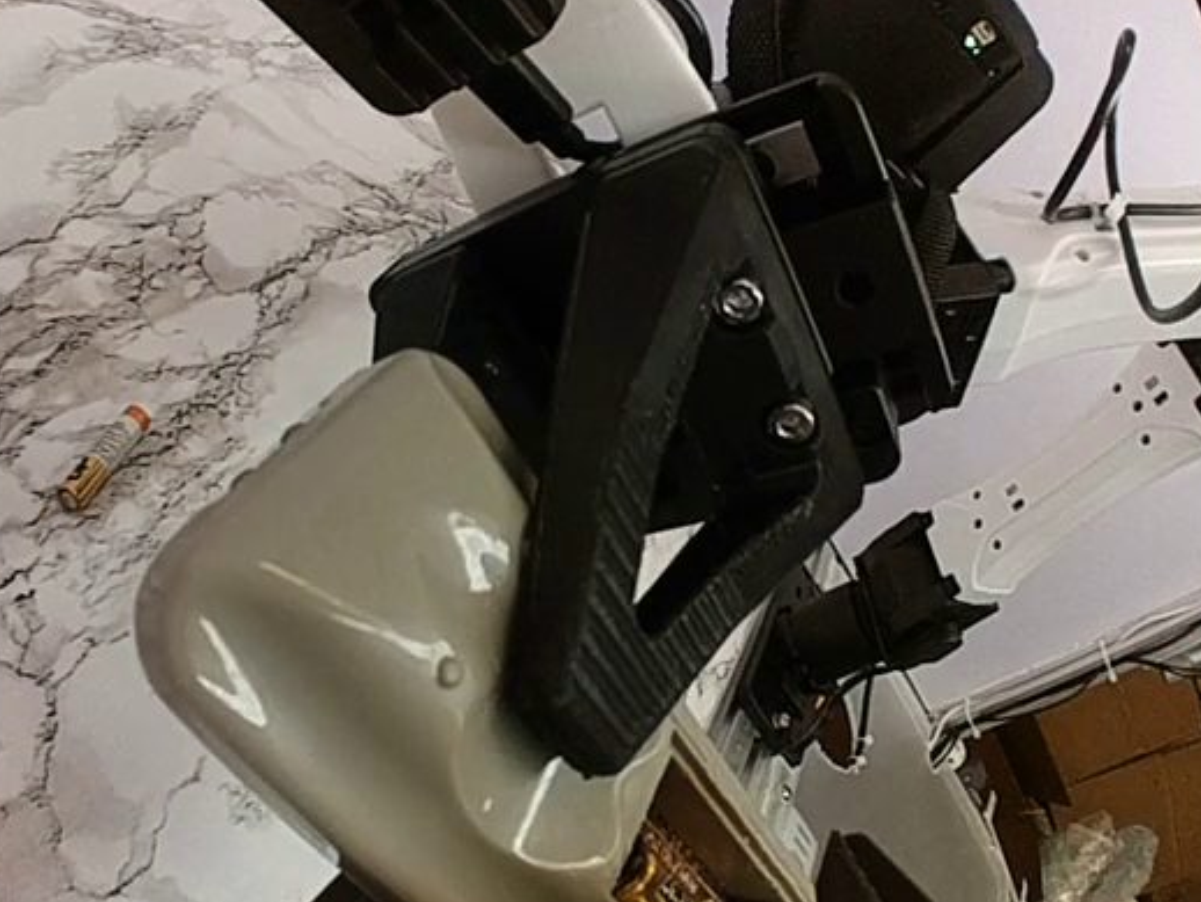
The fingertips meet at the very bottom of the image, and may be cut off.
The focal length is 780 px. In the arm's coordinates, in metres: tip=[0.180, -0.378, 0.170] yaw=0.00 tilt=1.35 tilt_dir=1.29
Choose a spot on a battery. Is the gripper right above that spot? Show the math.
Battery: at (98, 467)
Spot straight below the gripper: (618, 879)
Gap right in the image ≈ -0.072 m
Gap up in the image ≈ 0.121 m
Image right, in the arm's axes = (cos(yaw), sin(yaw)) = (cos(0.00), sin(0.00)) = (1.000, 0.000)
Image up, in the arm's axes = (-sin(yaw), cos(yaw)) = (0.000, 1.000)
Move = gap right · image right + gap up · image up = -0.072 · (1.000, 0.000) + 0.121 · (0.000, 1.000) = (-0.072, 0.121) m
Goal = tip + move = (0.180, -0.378) + (-0.072, 0.121) = (0.108, -0.257) m
Distance to move = √((-0.072)² + 0.121²) = 0.141 m
Lined up (within 0.02 m)? 0.141 ≥ 0.02, so no
